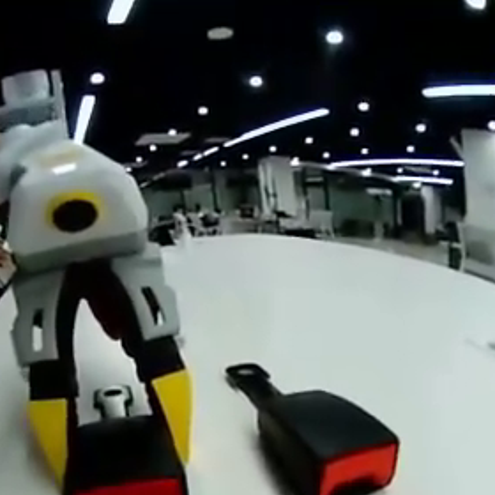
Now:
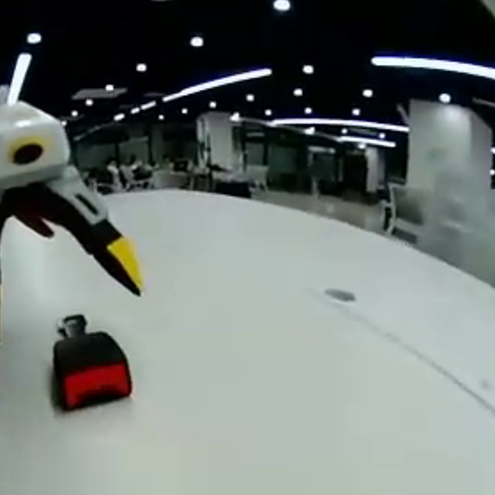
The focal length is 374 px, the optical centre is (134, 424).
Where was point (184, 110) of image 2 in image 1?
[245, 155]
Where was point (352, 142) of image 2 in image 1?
[408, 181]
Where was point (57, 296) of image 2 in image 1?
[201, 337]
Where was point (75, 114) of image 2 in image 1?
[139, 160]
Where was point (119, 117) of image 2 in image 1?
[182, 164]
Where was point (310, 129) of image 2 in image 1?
[366, 171]
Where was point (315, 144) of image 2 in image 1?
[372, 186]
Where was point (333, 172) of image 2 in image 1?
[392, 214]
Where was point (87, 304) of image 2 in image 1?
[248, 349]
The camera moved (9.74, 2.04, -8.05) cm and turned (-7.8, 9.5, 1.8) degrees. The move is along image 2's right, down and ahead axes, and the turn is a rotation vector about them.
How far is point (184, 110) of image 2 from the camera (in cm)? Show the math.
Same point in image 1: (245, 155)
Lens distortion: too large to triangulate
Depth ≈ 434.8 cm
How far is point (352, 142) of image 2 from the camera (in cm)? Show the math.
Same point in image 1: (408, 181)
Lens distortion: too large to triangulate
Depth ≈ 355.6 cm
